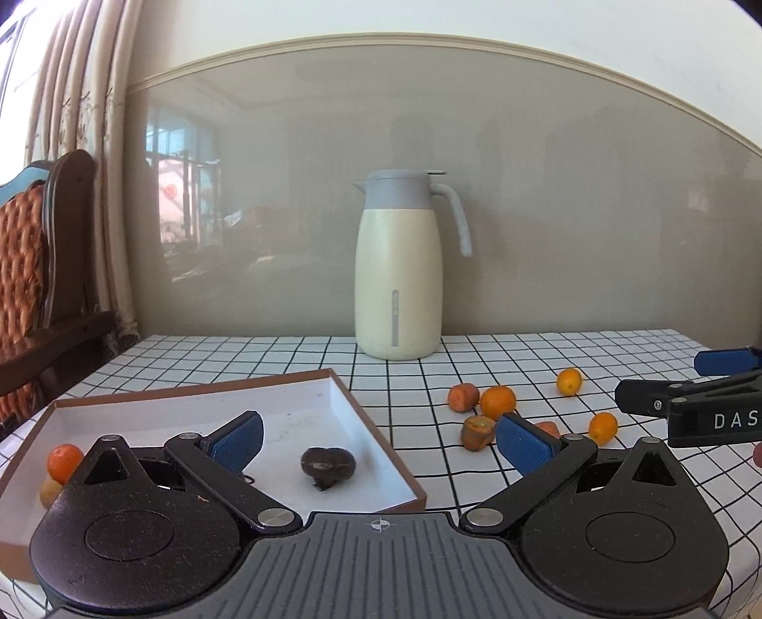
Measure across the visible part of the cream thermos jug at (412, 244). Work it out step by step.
Real size ≈ 26.6 cm
Endpoints: (412, 170), (413, 358)
Apparent size = √((413 − 412)² + (358 − 170)²) = 188 px
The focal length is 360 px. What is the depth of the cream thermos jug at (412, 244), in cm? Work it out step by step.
Distance from the camera = focal length × real size / apparent size = 360 × 26.6 / 188 = 50.9 cm
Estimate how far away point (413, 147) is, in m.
0.558
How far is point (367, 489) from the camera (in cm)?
26.2
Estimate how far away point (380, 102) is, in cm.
53.4
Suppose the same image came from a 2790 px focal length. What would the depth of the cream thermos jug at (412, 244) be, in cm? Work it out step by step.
Distance from the camera = focal length × real size / apparent size = 2790 × 26.6 / 188 = 394.8 cm
